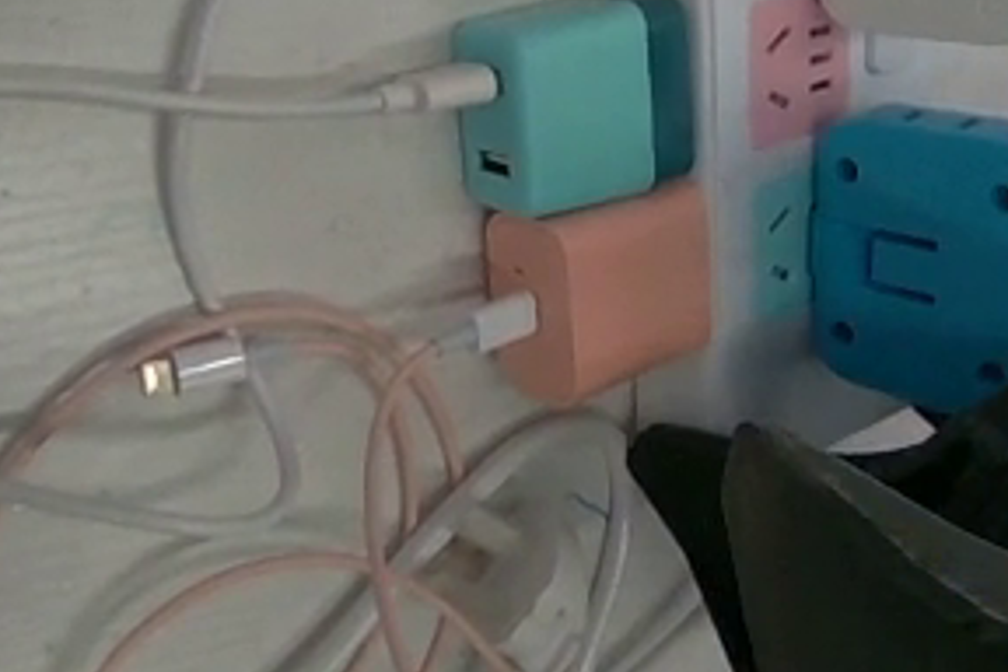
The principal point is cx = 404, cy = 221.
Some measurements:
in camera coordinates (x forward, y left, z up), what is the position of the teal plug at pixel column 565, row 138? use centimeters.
[27.3, -3.2, 1.7]
